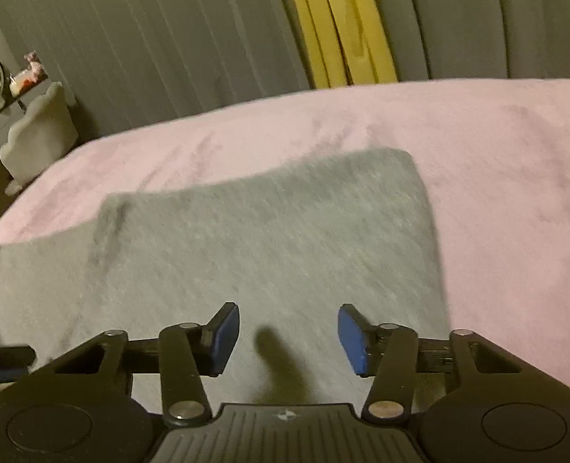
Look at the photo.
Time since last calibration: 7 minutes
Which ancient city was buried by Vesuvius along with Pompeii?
Herculaneum was also buried when Vesuvius erupted in 79 AD.
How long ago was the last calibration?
The last calibration was 7 minutes ago.
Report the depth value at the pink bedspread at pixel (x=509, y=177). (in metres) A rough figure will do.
0.26 m
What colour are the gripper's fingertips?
Dark blue
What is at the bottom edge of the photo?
It is a black robotic gripper with two fingers.
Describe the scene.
A large piece of soft fabric sits in the middle of a pink surface, in front of a gripper. Behind it is a grey backdrop with a bright yellow section, and a few small items are partly visible at the far left.
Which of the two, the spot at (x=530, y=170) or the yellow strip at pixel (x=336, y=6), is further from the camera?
the yellow strip at pixel (x=336, y=6)
